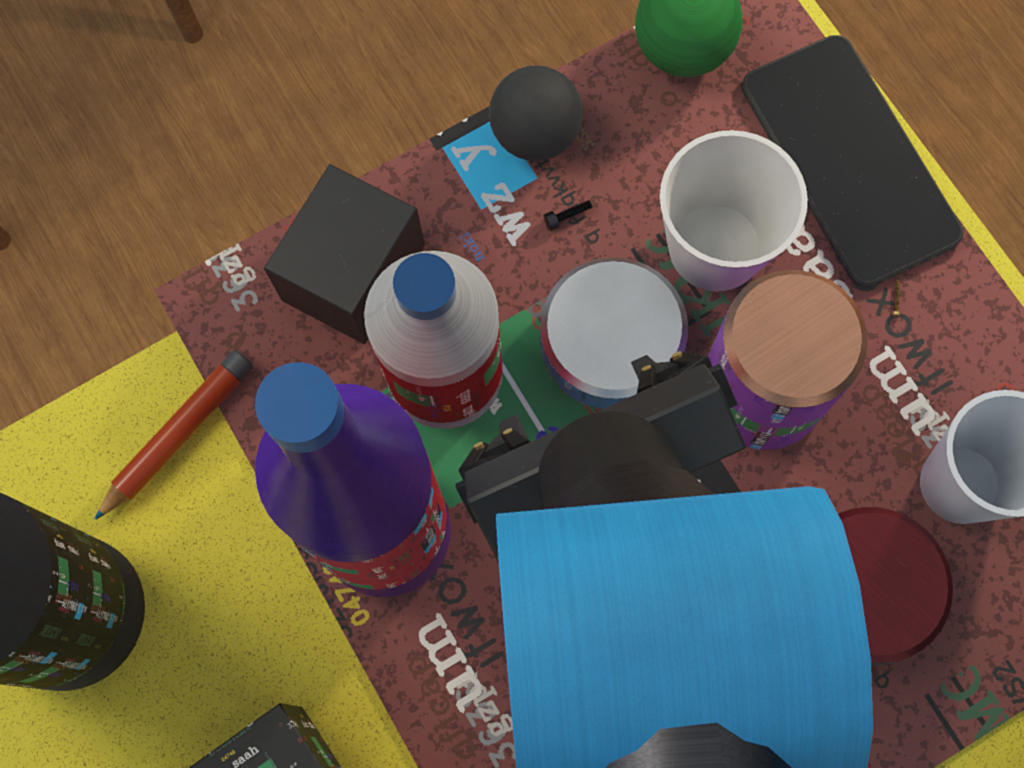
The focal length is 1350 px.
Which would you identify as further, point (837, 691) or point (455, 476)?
point (455, 476)

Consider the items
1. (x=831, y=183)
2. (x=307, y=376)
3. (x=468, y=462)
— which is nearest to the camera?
(x=307, y=376)

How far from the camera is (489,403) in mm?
789

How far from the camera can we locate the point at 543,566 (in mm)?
392

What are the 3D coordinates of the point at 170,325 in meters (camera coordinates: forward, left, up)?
(1.733, 0.438, 0.075)

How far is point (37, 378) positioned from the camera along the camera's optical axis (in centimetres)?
171.7

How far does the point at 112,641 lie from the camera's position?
72.6cm

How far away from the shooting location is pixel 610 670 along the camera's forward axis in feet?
1.24

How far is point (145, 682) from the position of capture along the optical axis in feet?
2.50

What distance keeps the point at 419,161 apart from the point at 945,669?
1.413 ft

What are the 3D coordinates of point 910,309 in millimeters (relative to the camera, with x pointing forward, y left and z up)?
(809, -239, 45)

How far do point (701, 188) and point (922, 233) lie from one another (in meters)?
0.14

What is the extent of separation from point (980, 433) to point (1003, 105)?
117.7cm

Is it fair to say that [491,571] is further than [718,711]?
Yes

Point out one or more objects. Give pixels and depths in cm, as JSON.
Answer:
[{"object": "bottle", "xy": [349, 481], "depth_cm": 55.2}]

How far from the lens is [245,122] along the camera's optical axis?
180.5 cm

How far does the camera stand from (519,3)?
72.65 inches

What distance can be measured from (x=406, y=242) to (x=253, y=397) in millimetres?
130
